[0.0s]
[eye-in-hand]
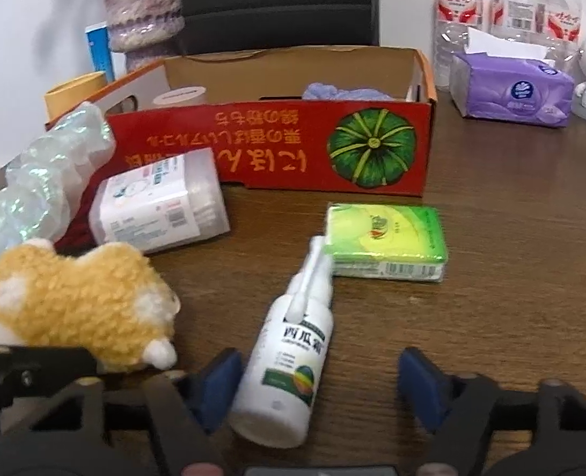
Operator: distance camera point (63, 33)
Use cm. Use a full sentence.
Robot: Along the camera's viewing axis, point (63, 33) is 65.5cm out.
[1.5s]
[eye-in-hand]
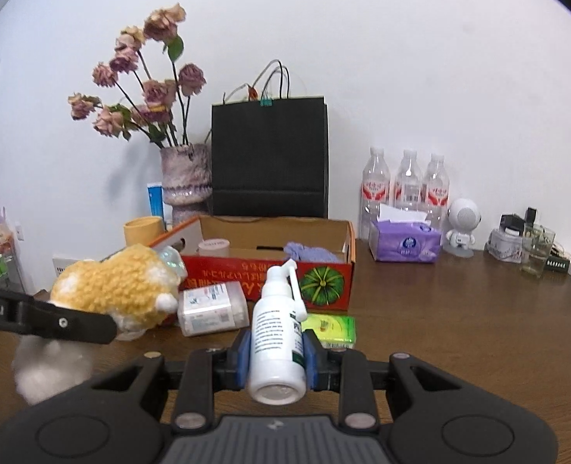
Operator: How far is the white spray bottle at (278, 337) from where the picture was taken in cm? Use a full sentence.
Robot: The white spray bottle at (278, 337) is at a depth of 12.4cm.
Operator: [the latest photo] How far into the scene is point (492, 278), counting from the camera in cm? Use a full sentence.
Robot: The camera depth at point (492, 278) is 46.9cm.
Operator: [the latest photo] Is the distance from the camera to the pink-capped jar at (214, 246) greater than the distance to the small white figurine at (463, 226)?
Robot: no
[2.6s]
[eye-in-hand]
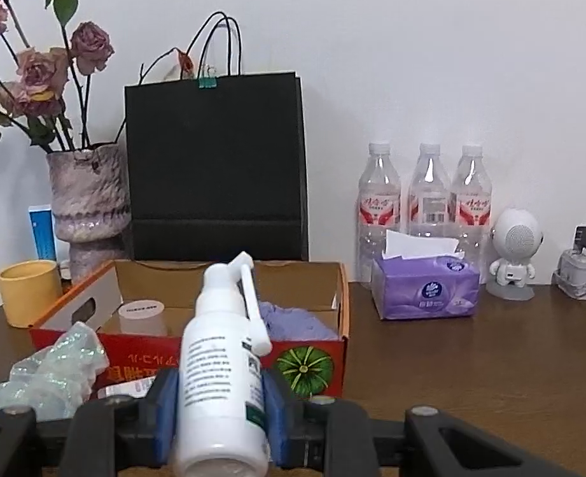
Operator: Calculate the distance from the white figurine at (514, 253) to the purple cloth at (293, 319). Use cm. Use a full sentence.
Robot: The white figurine at (514, 253) and the purple cloth at (293, 319) are 37.3cm apart.
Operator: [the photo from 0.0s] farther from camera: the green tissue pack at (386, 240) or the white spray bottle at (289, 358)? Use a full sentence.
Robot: Looking at the green tissue pack at (386, 240) and the white spray bottle at (289, 358), the one further back is the green tissue pack.
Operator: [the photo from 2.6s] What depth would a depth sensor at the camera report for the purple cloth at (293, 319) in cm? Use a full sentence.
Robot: The purple cloth at (293, 319) sits 53.6cm from the camera.
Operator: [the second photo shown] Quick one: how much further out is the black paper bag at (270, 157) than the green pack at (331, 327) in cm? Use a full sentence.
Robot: Measured from the camera, the black paper bag at (270, 157) sits behind the green pack at (331, 327) by 28.3cm.
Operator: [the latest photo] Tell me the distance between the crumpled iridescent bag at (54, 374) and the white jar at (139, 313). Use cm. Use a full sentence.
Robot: A straight line from the crumpled iridescent bag at (54, 374) to the white jar at (139, 313) would be 18.2cm long.
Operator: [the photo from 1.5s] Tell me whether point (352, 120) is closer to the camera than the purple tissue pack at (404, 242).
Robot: no
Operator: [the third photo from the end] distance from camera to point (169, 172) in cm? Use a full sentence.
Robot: From the lens, point (169, 172) is about 24.1cm away.
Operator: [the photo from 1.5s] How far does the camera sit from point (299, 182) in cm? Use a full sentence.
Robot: The depth of point (299, 182) is 59.0cm.
